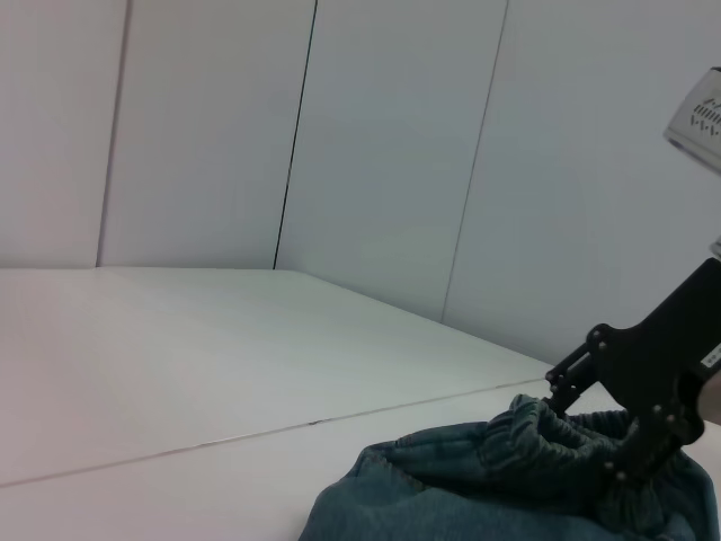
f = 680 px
When you look at this picture and think about how far things are from the camera, which would you say is nearer, the gathered waist at (530, 433) or the pale panelled wall at (372, 148)?
Options: the pale panelled wall | the gathered waist
the gathered waist
Compute the depth of the spot at pixel (367, 228) in camera coordinates.
Options: 226.5 centimeters | 121.3 centimeters | 65.0 centimeters
121.3 centimeters
what is distance of the spot at pixel (87, 435) to the camera
Options: 31.2 centimeters | 77.2 centimeters | 49.1 centimeters
49.1 centimeters
Checking: how far is the pale panelled wall at (372, 148) from the spot at pixel (380, 51)?
Options: 16.2 centimeters | 32.8 centimeters
16.2 centimeters
